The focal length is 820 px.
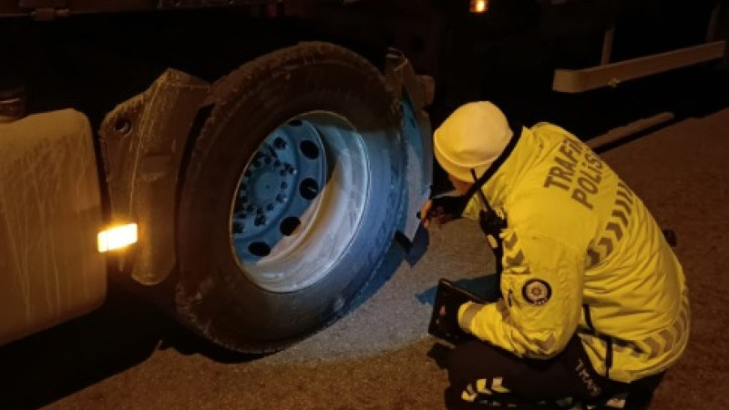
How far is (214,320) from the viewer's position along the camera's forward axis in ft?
9.87

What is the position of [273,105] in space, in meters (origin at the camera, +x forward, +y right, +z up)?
(2.94, -0.32, 0.36)

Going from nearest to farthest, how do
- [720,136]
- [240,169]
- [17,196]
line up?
[17,196] → [240,169] → [720,136]

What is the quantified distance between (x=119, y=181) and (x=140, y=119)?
220mm

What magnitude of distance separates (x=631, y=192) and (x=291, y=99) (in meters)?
1.23

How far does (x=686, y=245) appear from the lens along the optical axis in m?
4.55

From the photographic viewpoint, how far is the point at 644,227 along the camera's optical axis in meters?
2.71

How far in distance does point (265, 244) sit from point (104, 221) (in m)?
0.85

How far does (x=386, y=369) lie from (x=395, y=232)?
71 centimetres

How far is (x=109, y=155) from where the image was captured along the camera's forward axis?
2684 mm

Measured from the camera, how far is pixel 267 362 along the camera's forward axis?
3.35 meters

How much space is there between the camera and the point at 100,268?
276cm

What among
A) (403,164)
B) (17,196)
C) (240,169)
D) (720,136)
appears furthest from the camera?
(720,136)

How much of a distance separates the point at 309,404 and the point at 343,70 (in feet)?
4.18

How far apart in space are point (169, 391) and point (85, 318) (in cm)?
66

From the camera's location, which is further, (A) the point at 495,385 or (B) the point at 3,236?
(A) the point at 495,385

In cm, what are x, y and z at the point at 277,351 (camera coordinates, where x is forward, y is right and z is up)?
(337, -36, -60)

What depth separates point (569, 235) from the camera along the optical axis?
8.14 feet

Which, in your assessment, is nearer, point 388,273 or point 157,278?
point 157,278

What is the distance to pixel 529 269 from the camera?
2.49 m

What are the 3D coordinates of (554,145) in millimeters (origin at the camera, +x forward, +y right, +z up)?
(2680, 619, 194)

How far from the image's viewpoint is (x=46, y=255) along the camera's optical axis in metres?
2.58

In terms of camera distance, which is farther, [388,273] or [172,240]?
[388,273]
